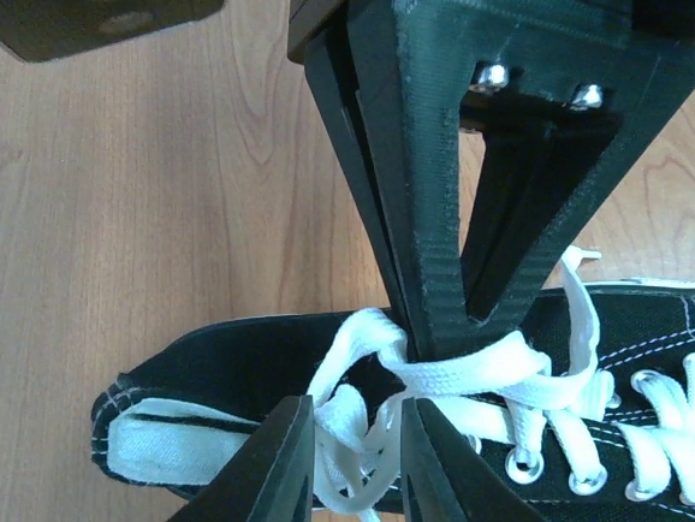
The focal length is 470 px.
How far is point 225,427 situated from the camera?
13.6 centimetres

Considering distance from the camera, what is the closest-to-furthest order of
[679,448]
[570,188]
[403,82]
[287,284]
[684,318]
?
[403,82] → [570,188] → [679,448] → [684,318] → [287,284]

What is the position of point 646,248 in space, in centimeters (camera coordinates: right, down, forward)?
(12.6, -0.5, 19.4)

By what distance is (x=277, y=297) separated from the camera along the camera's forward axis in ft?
0.644

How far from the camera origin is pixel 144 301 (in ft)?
0.652

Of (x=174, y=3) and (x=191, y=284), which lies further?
(x=191, y=284)

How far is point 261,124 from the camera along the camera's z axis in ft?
0.746

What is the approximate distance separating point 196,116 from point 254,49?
0.159 feet

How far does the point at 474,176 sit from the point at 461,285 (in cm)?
13.1

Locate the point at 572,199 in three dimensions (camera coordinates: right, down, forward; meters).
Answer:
(0.045, -0.012, 0.093)

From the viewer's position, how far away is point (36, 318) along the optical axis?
0.199 m

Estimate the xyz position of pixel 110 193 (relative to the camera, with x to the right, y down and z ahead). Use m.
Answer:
(-0.110, -0.032, 0.218)

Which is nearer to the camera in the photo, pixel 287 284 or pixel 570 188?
pixel 570 188

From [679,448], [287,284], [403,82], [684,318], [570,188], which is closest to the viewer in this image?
[403,82]

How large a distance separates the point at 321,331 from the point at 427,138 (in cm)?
9.7

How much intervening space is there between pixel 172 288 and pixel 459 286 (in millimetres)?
144

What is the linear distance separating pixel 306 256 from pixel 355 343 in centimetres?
9.9

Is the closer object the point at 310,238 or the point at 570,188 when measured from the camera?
the point at 570,188

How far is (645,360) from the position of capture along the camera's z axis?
14.5 centimetres

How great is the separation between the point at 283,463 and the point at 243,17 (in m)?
0.248

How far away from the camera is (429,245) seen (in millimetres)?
87

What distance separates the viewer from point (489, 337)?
0.335 feet

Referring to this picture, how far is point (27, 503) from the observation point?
6.83 inches
